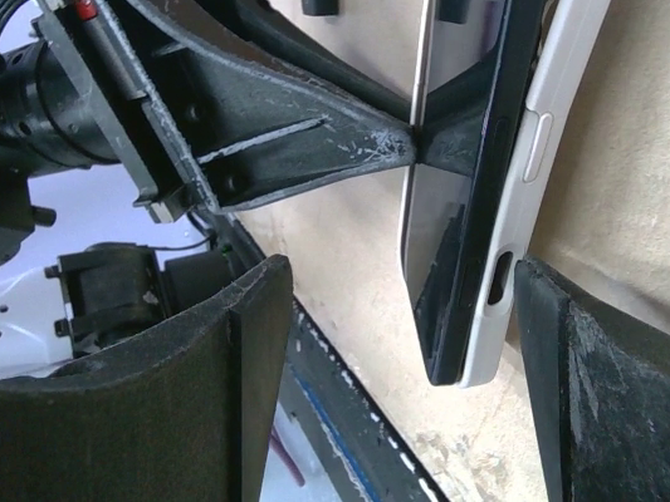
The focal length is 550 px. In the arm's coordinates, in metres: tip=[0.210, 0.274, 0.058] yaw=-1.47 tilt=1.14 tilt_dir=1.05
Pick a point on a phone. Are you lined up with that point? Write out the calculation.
Phone: pixel (570, 24)
Where the gripper would land, going straight down: (449, 253)
Offset right in the picture ≈ 0.027 m
Offset up in the picture ≈ 0.063 m
Picture right, in the arm's axes = (cos(yaw), sin(yaw)) = (cos(-1.47), sin(-1.47)) = (0.101, -0.995)
Picture up, in the arm's axes = (-sin(yaw), cos(yaw)) = (0.995, 0.101)
Move = offset right × picture right + offset up × picture up = 0.027 × (0.101, -0.995) + 0.063 × (0.995, 0.101) = (0.065, -0.021) m
New position = tip + move = (0.210, 0.274) + (0.065, -0.021) = (0.275, 0.253) m
Length of the move = √(0.065² + (-0.021)²) = 0.068 m
Lined up (within 0.02 m)? 0.068 ≥ 0.02, so no
